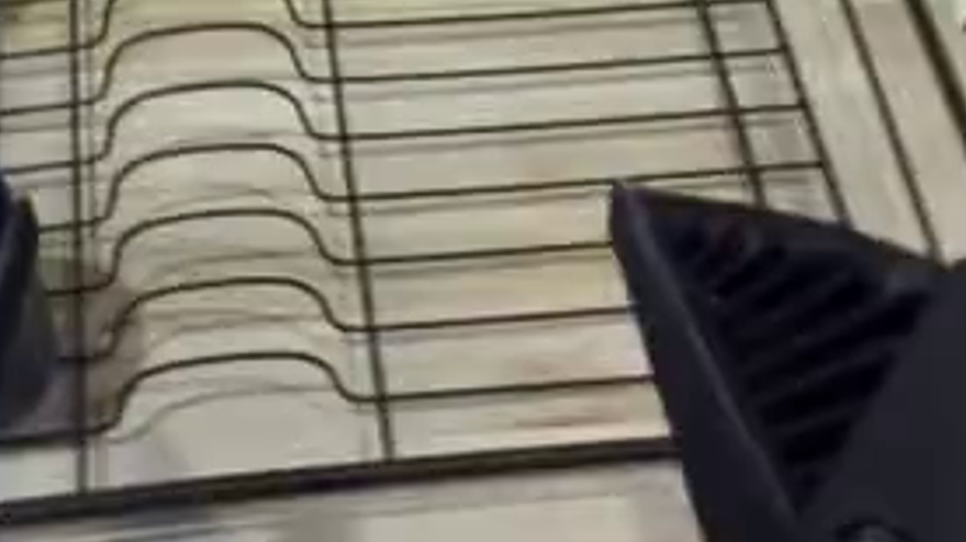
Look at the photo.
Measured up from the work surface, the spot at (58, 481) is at 0.0 centimeters.
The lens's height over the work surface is 48.1 centimeters.
